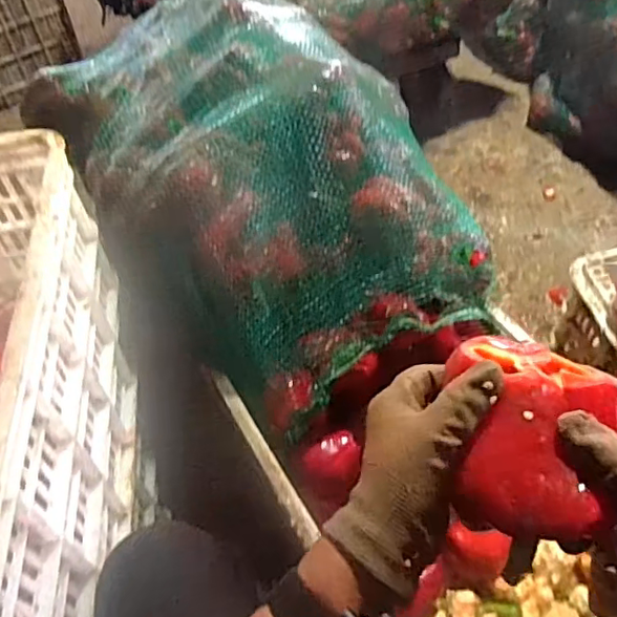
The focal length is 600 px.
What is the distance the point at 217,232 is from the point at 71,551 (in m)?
0.344

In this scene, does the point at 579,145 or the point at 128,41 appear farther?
the point at 579,145

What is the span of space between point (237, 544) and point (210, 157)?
0.568 m

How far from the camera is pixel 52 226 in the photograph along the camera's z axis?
1.757ft

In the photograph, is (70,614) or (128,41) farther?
(128,41)

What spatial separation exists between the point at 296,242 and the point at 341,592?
462 mm

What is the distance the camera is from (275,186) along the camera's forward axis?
2.288 ft

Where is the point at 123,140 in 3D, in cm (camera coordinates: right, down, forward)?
(-24.2, -22.4, 78.0)

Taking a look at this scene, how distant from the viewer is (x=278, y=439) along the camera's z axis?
2.414 ft

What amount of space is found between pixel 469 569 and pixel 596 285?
40.6 centimetres

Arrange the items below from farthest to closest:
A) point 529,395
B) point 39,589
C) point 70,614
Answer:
point 70,614
point 39,589
point 529,395

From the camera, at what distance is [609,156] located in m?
1.249

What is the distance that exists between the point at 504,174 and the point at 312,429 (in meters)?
0.880

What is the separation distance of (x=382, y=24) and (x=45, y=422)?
3.400ft

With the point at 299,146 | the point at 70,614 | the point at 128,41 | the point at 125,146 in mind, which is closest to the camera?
the point at 70,614

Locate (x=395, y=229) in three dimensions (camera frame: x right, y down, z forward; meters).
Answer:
(0.108, -0.099, 0.724)

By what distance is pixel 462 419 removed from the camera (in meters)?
0.320

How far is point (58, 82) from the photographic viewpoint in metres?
0.903

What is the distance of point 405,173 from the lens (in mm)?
729

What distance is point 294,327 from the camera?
0.720m

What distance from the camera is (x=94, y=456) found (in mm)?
579

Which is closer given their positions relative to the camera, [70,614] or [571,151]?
[70,614]

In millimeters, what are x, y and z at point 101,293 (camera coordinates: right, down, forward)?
(-227, -19, 667)
